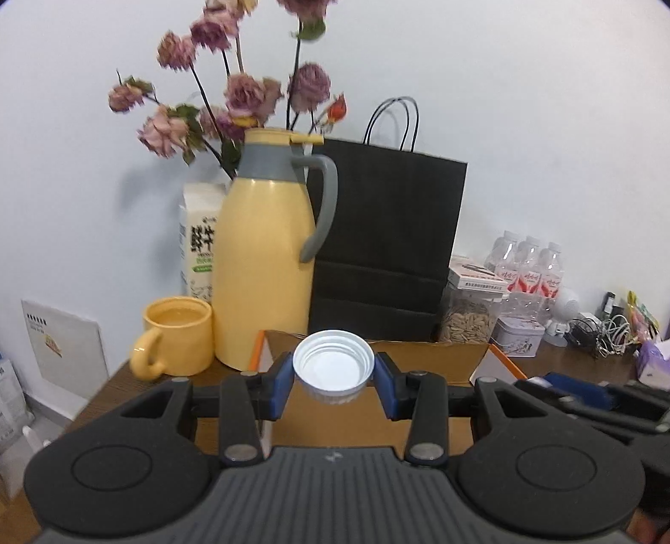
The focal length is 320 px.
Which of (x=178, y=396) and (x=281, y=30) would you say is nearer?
(x=178, y=396)

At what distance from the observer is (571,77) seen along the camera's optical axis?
0.49 m

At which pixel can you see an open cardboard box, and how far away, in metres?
(426,359), 0.417 metres

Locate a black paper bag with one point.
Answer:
(384, 244)

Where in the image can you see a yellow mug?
(178, 336)

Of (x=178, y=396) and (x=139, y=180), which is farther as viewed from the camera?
(x=139, y=180)

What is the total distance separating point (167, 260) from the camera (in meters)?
0.65

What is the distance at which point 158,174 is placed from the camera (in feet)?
1.94

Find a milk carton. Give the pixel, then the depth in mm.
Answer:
(200, 240), 447 mm

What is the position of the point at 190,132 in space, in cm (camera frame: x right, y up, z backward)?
(-22.2, 21.8, -42.2)

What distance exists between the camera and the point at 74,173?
584mm

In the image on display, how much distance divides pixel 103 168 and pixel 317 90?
0.57 m

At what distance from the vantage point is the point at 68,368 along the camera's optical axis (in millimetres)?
740

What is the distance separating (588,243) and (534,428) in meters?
0.81

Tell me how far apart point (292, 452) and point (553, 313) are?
766mm

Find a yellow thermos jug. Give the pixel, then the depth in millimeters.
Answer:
(265, 261), 369 millimeters

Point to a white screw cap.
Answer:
(334, 366)

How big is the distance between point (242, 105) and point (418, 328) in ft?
1.48

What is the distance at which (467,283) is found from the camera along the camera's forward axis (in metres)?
0.47

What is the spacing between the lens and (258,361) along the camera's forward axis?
0.32m

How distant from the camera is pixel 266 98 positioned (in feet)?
1.21

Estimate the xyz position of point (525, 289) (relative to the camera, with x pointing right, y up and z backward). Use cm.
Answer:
(40.3, -3.4, -58.8)

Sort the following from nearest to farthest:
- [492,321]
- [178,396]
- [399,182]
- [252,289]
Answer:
[178,396]
[252,289]
[399,182]
[492,321]
